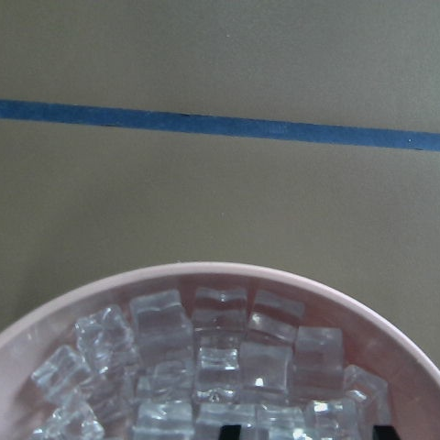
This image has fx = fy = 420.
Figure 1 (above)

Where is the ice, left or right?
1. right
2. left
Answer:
1
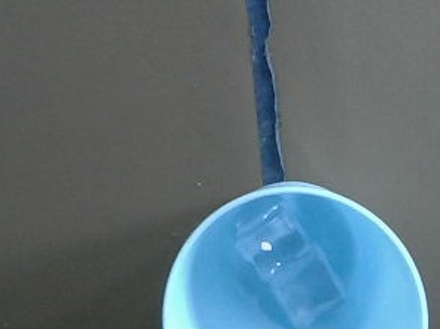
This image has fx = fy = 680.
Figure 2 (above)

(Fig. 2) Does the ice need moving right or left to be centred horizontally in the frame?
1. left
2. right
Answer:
1
